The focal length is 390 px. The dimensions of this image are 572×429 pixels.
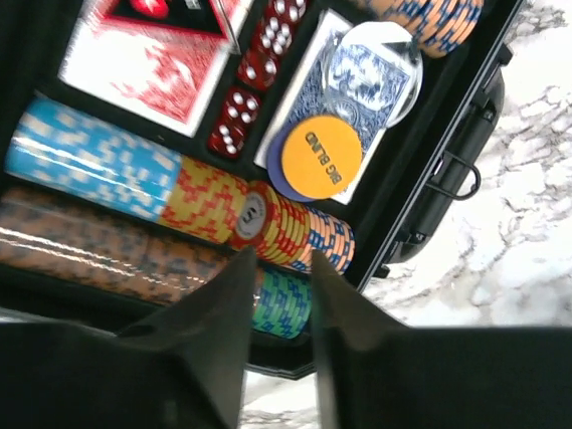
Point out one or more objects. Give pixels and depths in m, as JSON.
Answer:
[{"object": "blue card deck", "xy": [356, 76], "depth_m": 0.213}, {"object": "smooth orange disc", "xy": [322, 151], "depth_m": 0.220}]

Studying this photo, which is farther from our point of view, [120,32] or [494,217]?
[494,217]

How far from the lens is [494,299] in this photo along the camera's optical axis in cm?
34.6

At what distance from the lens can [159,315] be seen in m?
0.09

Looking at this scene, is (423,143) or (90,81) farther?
(423,143)

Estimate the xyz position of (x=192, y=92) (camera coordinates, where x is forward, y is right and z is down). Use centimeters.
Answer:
(20.2, -4.8, -6.2)

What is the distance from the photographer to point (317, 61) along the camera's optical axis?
21.0 centimetres

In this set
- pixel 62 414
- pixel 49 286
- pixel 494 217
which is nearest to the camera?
pixel 62 414

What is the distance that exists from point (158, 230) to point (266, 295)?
0.236 ft

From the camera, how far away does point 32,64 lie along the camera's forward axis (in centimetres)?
16.9

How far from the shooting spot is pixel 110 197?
190 mm

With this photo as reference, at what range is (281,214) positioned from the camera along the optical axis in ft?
0.73

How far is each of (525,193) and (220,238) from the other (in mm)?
253

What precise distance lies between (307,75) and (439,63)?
77mm

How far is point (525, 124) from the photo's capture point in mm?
290

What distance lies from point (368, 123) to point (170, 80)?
11.0 cm

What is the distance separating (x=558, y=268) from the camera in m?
0.35

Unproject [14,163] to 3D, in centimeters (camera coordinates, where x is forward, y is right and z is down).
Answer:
(17.4, -11.9, -2.2)
